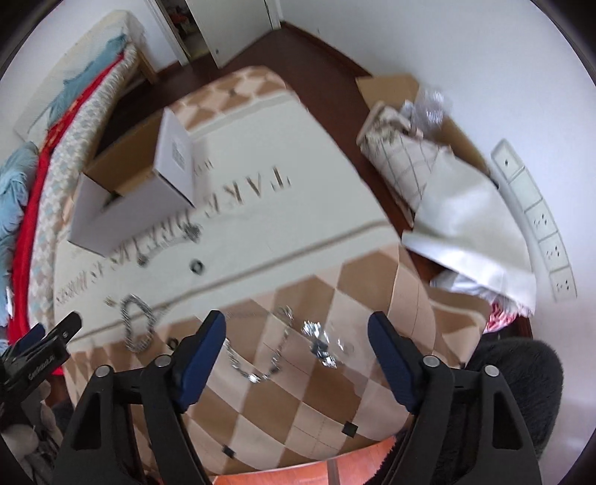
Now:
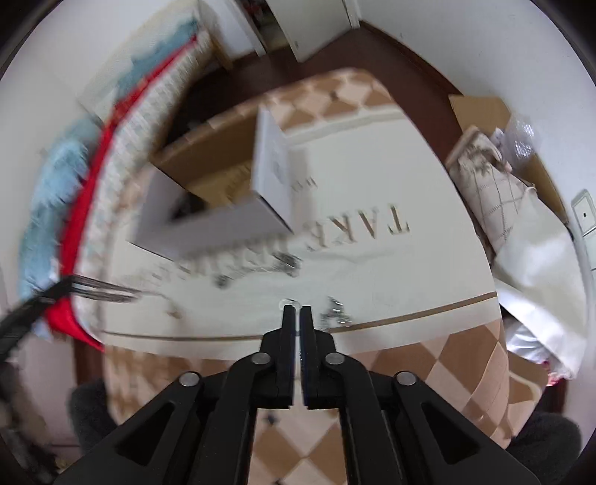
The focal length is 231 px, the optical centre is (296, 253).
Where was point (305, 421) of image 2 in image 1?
[229, 373]
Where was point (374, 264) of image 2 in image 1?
[261, 217]
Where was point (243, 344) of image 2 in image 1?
[165, 313]
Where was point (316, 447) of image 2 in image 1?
[245, 401]
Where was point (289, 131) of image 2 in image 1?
[193, 128]
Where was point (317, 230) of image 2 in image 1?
[213, 200]
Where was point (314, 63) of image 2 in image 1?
[231, 68]
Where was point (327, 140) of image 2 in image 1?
[223, 129]
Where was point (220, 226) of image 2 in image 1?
[135, 209]
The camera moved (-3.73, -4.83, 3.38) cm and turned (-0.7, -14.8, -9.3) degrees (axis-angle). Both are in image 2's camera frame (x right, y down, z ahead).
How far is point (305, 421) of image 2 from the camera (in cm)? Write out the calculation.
Match in image 1: (229, 373)
Lens distortion: too large to triangulate
Estimated depth ≈ 16.5 cm
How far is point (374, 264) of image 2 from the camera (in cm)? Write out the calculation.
Match in image 1: (261, 217)
Lens distortion: small
With the camera's turn undone = (261, 217) rotated by (0.7, 14.8, 9.3) degrees = (327, 214)
Disparity in y = 214 - 264 = -50 px
Pixels from centre = 214 - 253 = -39 px
Depth = (focal length · move down - pixels from centre · move ahead) / disparity = (231 · (-4.83) - (-39) · 3.38) / (-50) = (-1115.73 - (-131.82)) / (-50) = -983.91 / (-50) = 19.7 cm
